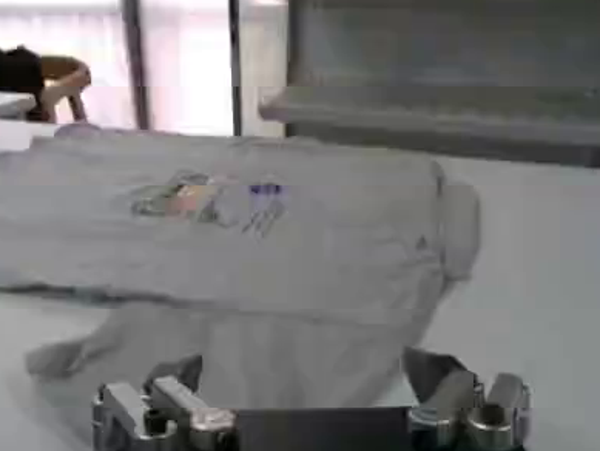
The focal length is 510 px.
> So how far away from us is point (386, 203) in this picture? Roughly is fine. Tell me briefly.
Somewhere near 537 millimeters.
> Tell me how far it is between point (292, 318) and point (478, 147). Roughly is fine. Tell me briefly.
1296 millimeters or so.
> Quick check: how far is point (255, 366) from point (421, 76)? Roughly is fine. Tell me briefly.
Roughly 1401 millimeters in a straight line.
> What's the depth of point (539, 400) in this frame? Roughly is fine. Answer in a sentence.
The depth is 276 millimeters.
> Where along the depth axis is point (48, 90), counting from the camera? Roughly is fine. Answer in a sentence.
The camera is 1576 millimeters from point (48, 90).
